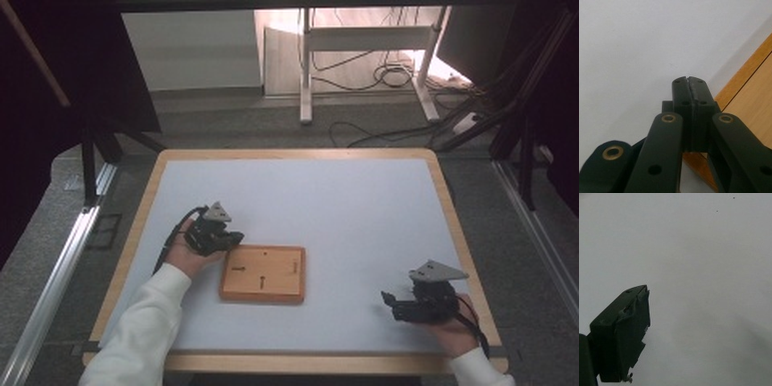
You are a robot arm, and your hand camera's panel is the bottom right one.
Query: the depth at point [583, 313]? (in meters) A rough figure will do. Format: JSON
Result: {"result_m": 0.14}
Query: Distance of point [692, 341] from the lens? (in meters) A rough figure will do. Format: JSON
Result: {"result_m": 0.12}
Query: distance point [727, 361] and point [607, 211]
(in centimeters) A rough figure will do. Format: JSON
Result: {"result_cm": 17}
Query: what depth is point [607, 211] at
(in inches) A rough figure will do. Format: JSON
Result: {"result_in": 7}
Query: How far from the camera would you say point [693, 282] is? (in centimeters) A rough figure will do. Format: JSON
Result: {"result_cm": 14}
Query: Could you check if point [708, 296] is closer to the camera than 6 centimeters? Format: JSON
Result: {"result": false}
